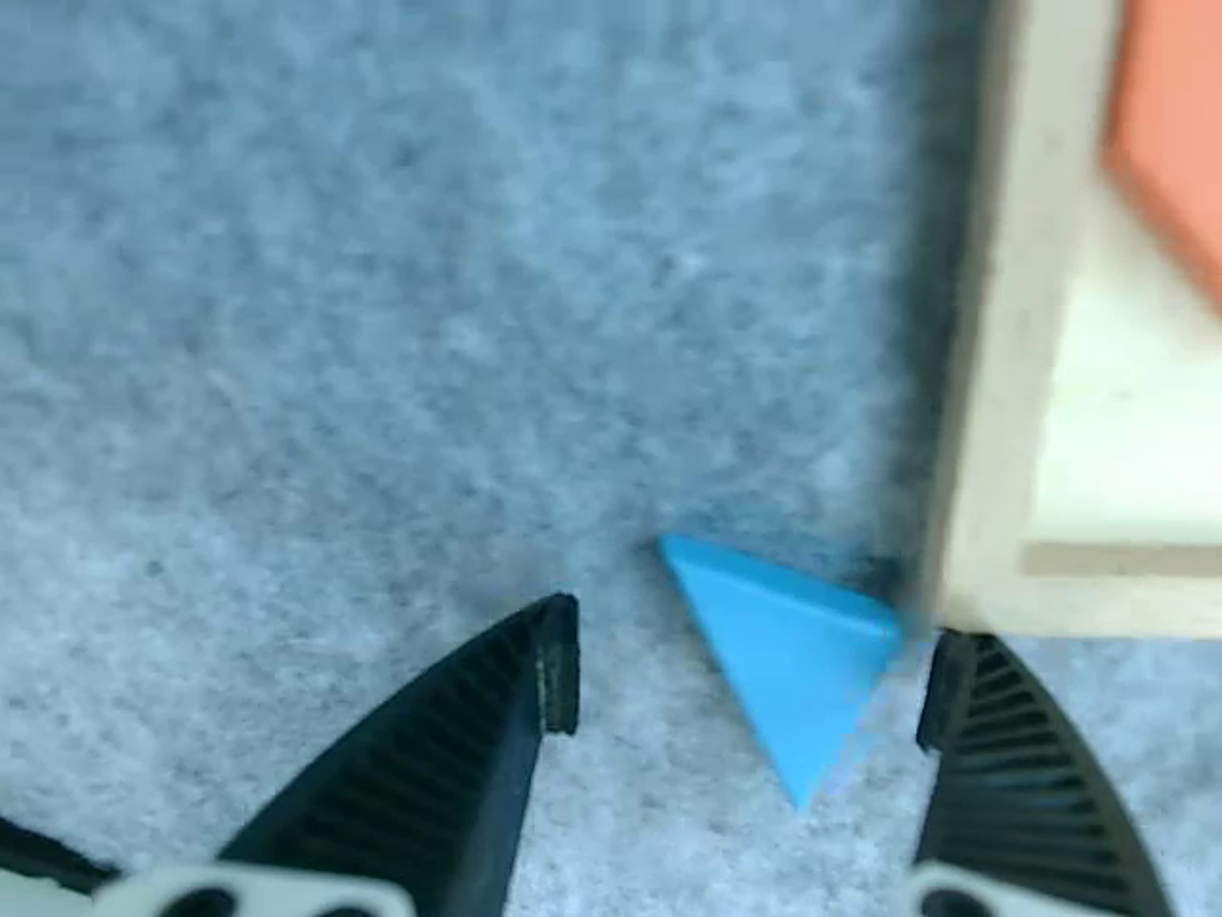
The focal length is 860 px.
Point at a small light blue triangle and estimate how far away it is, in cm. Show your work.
Location: (795, 644)
Opposite edges: (726, 675), (868, 598)
Apparent span = sqrt((868 - 726)^2 + (675 - 598)^2) = 162 px
True span ≈ 2.2 cm
Depth = focal length * true span / apparent span = 860 * 2.2 / 162 = 11.7 cm
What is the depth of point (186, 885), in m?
0.071
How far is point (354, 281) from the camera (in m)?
0.101
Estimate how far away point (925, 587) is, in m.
0.114
